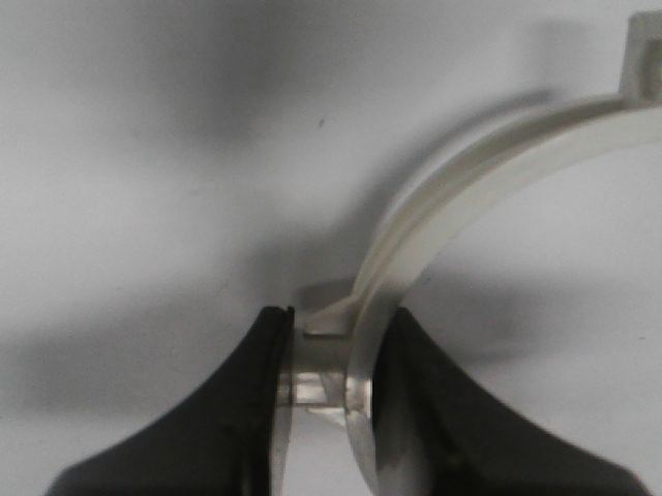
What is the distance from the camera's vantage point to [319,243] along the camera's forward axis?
0.436ft

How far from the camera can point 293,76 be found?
120 millimetres

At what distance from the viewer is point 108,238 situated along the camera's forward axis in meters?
0.120

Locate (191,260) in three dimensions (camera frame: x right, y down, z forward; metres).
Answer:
(-0.035, 0.009, 0.126)

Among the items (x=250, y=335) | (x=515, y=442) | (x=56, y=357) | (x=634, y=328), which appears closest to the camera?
(x=515, y=442)

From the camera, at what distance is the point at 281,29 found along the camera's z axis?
0.383 feet

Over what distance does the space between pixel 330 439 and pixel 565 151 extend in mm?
104

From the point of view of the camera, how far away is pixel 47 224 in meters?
0.116

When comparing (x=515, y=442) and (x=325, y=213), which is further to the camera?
(x=325, y=213)

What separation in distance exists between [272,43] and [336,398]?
0.083m

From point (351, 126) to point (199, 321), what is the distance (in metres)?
0.063

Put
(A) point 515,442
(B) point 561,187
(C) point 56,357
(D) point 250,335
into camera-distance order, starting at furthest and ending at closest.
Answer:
(B) point 561,187, (C) point 56,357, (D) point 250,335, (A) point 515,442

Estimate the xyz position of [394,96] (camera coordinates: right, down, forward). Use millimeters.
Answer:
(16, -32, 126)

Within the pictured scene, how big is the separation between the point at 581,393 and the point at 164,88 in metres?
0.156

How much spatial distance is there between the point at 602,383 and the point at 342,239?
105 millimetres

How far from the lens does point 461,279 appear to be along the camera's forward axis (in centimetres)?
14.6

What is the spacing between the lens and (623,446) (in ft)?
0.577

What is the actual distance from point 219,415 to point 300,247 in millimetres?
62

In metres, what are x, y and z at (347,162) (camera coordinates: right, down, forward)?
(0.004, -0.016, 0.128)

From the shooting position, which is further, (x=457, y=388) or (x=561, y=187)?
(x=561, y=187)

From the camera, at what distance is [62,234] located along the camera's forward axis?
11.7cm

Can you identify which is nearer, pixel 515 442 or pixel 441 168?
pixel 515 442

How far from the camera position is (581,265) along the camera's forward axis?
0.154 m
